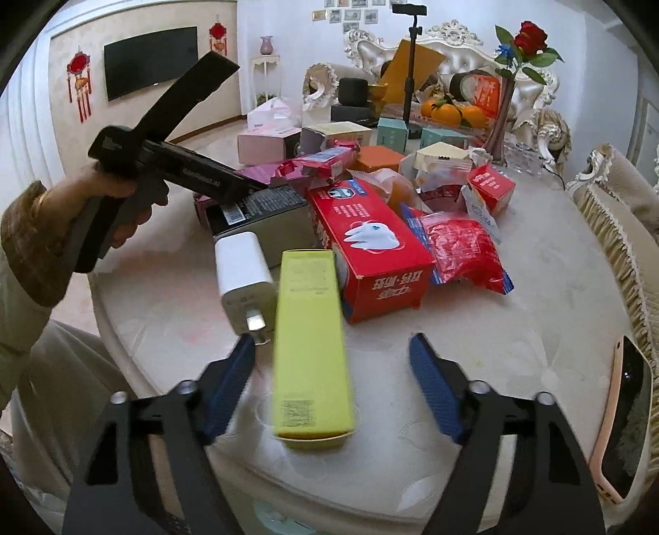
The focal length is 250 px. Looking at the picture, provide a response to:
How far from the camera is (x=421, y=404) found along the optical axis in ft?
0.349

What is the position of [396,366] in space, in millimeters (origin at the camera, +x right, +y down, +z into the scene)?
(33, 50, 122)

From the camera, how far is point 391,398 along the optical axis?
0.109 meters

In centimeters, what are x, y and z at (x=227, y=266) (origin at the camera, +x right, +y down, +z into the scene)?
(-5.2, -0.2, 11.7)

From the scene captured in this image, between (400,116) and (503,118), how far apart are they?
0.873ft

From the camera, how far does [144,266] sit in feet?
0.559

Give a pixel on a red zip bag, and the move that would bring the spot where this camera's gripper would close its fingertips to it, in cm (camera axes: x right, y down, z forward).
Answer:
(462, 246), offset (7.9, -5.1, 1.4)

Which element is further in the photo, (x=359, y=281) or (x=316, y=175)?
(x=316, y=175)

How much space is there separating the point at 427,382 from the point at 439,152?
26.0 centimetres

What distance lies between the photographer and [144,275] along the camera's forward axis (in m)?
0.162

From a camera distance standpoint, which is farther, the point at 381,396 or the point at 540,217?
the point at 540,217

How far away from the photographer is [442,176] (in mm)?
175

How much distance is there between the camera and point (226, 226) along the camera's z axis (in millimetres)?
138

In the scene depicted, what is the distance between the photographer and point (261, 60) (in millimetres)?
2487

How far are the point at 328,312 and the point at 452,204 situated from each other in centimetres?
13.3

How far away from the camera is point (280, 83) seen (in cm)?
279.6

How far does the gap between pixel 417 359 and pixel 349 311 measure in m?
0.047
